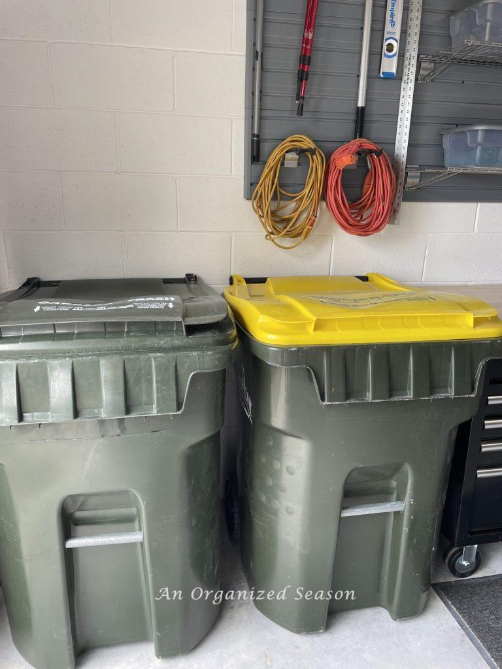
Q1. For a two-finger grasp, how wide is the yellow extension cord at (295, 202)?
A. 0.3 metres
B. 0.5 metres
C. 0.7 metres
D. 0.2 metres
A1. D.

Q2. Determine the length of the yellow extension cord at (295, 202). Round it.
A2. 0.4 metres.

Q3. I'd like the distance from the camera to the orange extension cord at (372, 189).
A. 3.2 metres
B. 2.1 metres
C. 1.4 metres
A3. B.

